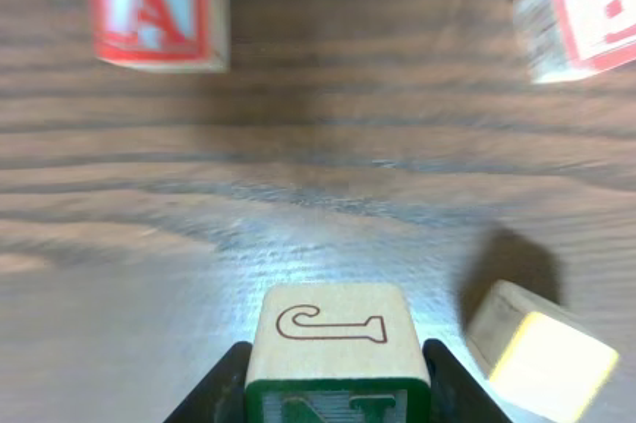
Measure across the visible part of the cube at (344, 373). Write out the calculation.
Real size: about 2.8 cm
Edges: (248, 373), (427, 373)
Size in pixels = 427 - 248 = 179 px
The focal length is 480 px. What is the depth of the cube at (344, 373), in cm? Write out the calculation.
Distance = focal length * real size / size in pixels = 480 * 2.8 / 179 = 7.5 cm
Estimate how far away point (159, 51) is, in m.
0.130
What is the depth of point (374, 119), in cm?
16.5
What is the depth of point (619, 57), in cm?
13.3
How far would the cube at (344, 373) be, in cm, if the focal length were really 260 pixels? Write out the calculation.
Distance = focal length * real size / size in pixels = 260 * 2.8 / 179 = 4.1 cm
